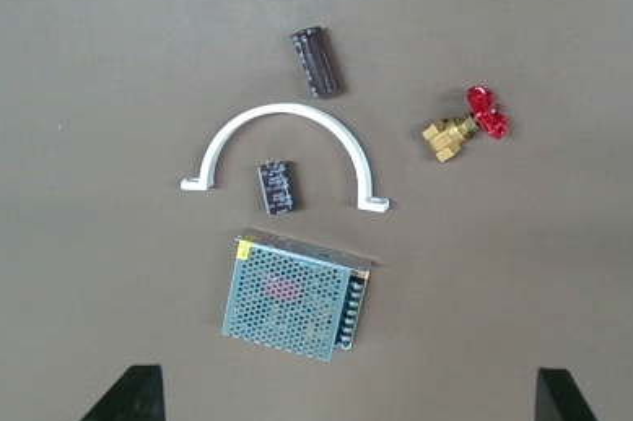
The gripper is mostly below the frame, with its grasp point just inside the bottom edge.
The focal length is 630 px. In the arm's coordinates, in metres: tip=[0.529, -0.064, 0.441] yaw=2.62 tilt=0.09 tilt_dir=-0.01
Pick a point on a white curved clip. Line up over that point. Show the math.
White curved clip: at (368, 202)
Where the gripper would land: (414, 168)
Gap right in the image ≈ -0.042 m
Gap up in the image ≈ -0.029 m
Image right, in the arm's axes = (cos(yaw), sin(yaw)) = (cos(2.62), sin(2.62)) = (-0.867, 0.498)
Image up, in the arm's axes = (-sin(yaw), cos(yaw)) = (-0.498, -0.867)
Move = gap right × image right + gap up × image up = -0.042 × (-0.867, 0.498) + (-0.029) × (-0.498, -0.867) = (0.051, 0.004) m
New position = tip + move = (0.529, -0.064) + (0.051, 0.004) = (0.580, -0.060) m
Distance to move = √(0.051² + 0.004²) = 0.051 m
Lined up to begin with (within 0.02 m)? 0.051 ≥ 0.02, so no
